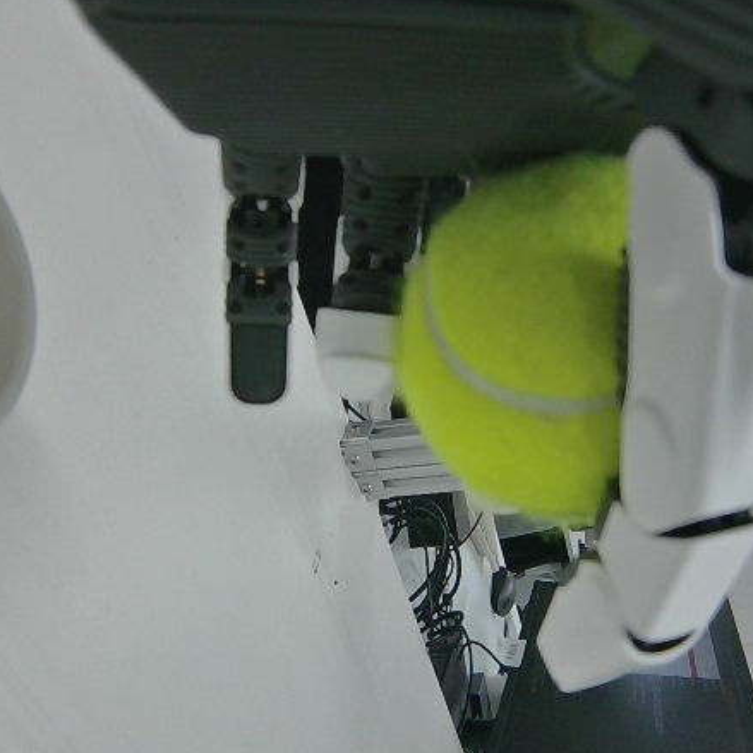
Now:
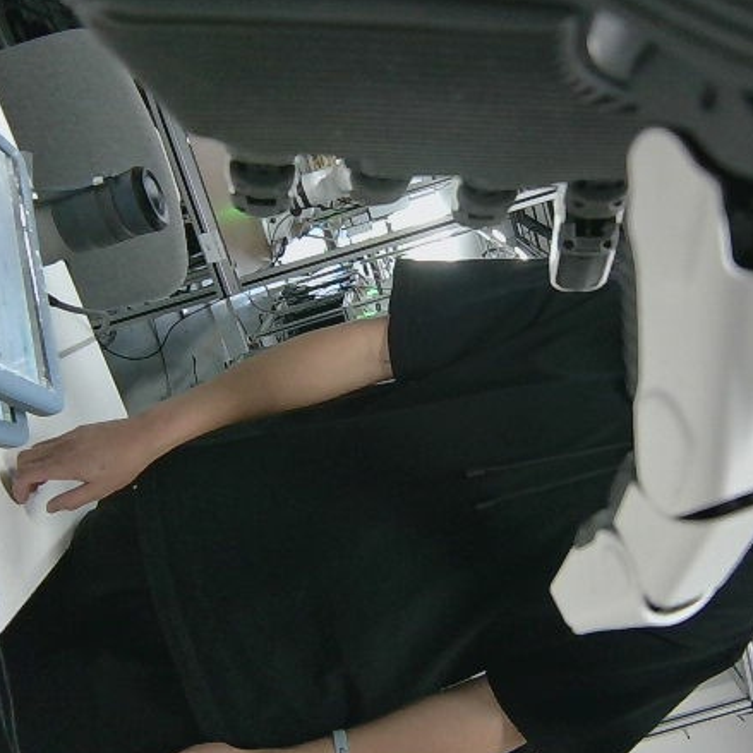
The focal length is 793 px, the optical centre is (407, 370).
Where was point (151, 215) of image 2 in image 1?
out of view
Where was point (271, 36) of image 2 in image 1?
on the gripper
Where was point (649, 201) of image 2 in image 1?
on the gripper
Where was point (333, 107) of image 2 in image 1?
on the gripper
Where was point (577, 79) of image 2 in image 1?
on the gripper
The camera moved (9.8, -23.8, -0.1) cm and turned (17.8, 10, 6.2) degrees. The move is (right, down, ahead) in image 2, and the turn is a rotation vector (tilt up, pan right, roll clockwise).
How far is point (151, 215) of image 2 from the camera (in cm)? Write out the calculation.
Match in image 1: out of view, so can't triangulate
Estimated depth ≈ 97.3 cm
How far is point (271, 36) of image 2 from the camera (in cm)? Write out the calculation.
Match in image 1: it moves with the camera, so can't triangulate
Estimated depth ≈ 8.0 cm
